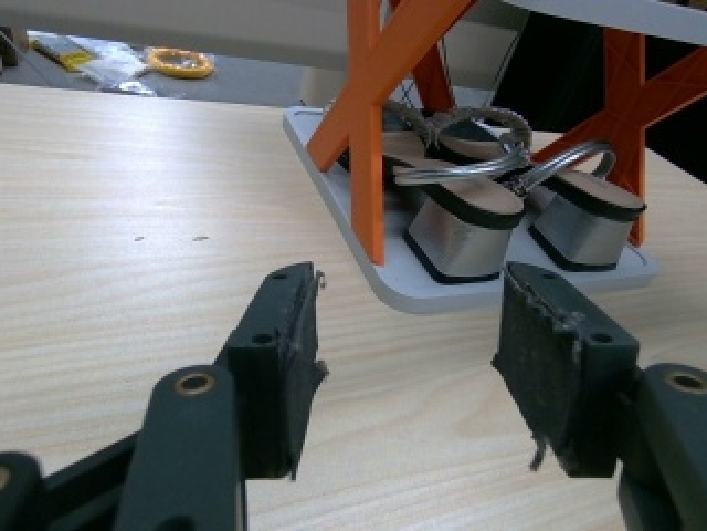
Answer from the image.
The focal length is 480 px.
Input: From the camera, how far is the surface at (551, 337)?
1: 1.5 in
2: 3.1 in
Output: 2
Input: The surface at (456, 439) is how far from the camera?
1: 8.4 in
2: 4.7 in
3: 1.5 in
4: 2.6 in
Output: 1
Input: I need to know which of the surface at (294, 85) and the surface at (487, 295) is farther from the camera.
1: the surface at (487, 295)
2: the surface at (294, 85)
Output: 2
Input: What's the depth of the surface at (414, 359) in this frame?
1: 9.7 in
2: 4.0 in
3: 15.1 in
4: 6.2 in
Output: 1
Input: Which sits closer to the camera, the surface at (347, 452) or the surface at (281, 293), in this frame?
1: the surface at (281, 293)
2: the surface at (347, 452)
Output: 1
